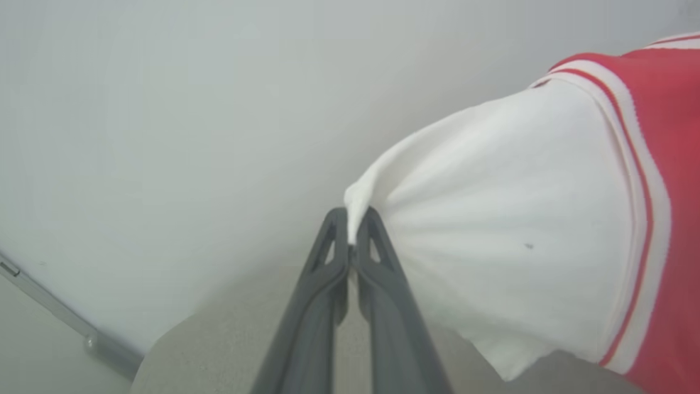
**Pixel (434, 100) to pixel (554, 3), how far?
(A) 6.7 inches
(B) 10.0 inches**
(B)

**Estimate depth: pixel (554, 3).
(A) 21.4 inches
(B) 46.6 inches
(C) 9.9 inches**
(A)

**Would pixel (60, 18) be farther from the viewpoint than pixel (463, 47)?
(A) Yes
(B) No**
(B)

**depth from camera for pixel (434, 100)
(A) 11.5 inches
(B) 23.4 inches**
(B)

